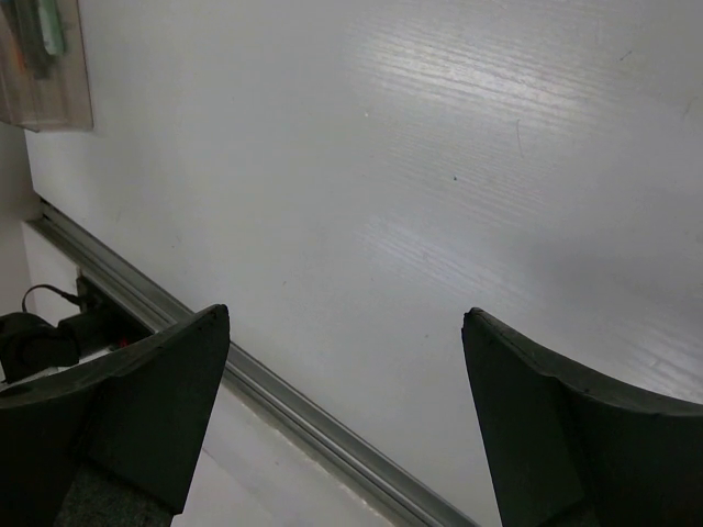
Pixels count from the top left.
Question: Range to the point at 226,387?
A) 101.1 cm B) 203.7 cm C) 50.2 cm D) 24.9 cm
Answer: C

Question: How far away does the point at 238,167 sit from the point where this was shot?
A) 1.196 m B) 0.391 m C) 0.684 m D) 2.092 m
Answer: B

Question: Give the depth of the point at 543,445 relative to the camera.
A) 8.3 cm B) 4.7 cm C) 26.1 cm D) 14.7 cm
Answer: A

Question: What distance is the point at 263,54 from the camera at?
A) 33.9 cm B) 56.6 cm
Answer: A

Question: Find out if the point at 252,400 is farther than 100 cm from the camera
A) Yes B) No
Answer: B

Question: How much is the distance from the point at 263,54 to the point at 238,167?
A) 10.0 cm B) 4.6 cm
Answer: A

